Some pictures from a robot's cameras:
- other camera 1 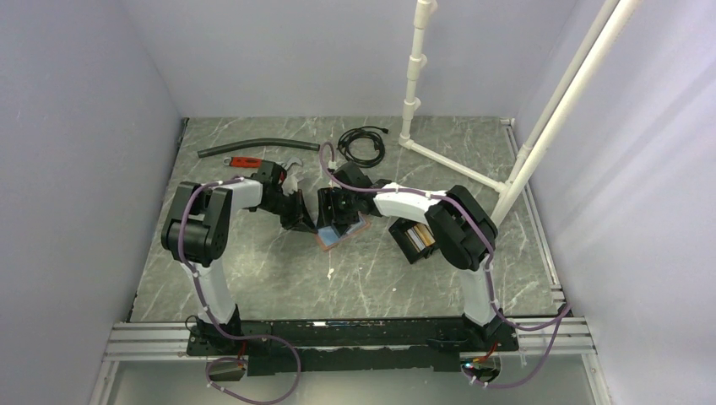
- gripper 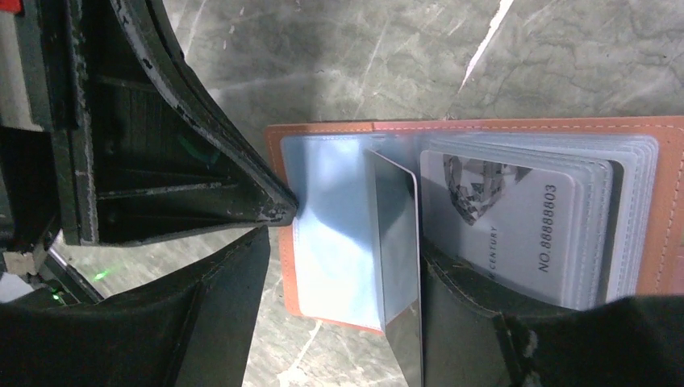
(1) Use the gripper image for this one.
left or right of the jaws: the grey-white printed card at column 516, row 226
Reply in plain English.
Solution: Relative to my fingers, the grey-white printed card at column 516, row 226 is on my right.
